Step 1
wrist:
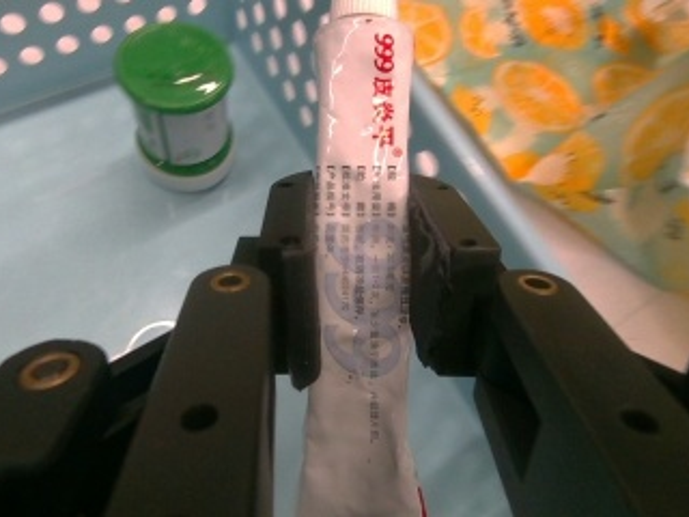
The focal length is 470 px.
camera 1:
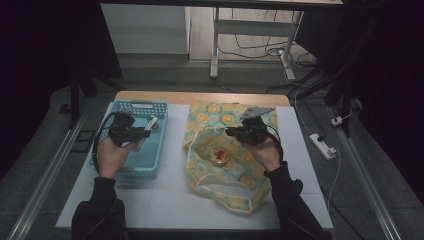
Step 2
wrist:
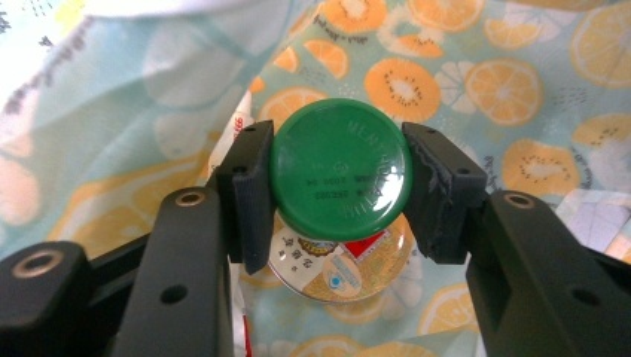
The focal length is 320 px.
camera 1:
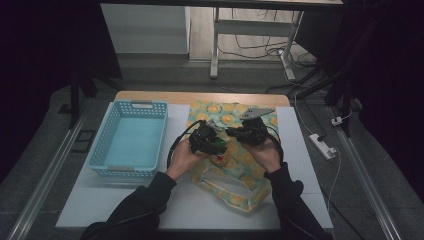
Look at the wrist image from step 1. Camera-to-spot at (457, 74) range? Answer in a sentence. From the look of it, the spot at (457, 74) is 9.6 inches from the camera.
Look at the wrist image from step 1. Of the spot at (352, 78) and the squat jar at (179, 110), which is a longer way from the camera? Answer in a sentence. Comparing how far the spot at (352, 78) and the squat jar at (179, 110) are from the camera, the farther is the squat jar at (179, 110).
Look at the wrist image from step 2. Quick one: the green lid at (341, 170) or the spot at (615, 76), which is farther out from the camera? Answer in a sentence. Seen from the camera, of the spot at (615, 76) and the green lid at (341, 170) the further one is the spot at (615, 76).
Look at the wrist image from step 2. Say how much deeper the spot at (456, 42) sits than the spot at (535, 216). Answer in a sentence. Relative to the camera, the spot at (456, 42) is deeper than the spot at (535, 216) by 5.6 inches.
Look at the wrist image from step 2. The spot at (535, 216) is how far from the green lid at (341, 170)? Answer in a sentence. The green lid at (341, 170) and the spot at (535, 216) are 2.0 inches apart.
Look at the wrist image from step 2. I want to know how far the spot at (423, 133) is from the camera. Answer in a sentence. From where the picture was taken, the spot at (423, 133) is about 4.2 inches away.
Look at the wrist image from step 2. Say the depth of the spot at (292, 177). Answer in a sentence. The picture puts the spot at (292, 177) at a depth of 3.8 inches.
